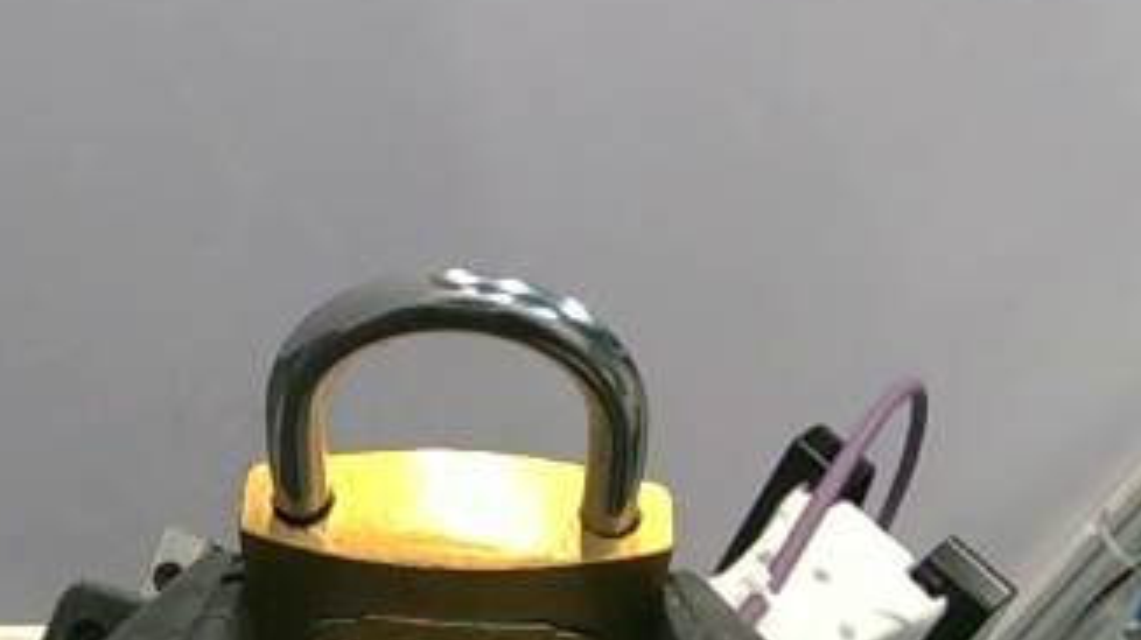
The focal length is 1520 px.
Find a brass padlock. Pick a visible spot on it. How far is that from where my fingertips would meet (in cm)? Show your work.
Where the fingertips would meet: at (449, 590), depth ≈ 14.9 cm
Brass padlock: at (453, 571), depth ≈ 12.6 cm
Ahead = object depth - fingertip depth = 12.6 - 14.9 = -2.3 cm
Right of the fingertips ≈ 0.1 cm
Down from the fingertips ≈ -0.4 cm
Distance = √(ahead² + right² + down²) = √((-2.3)² + 0.1² + (-0.4)²) = 2.3 cm
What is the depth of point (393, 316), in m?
0.116
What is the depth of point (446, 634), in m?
0.129
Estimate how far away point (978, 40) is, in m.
0.797
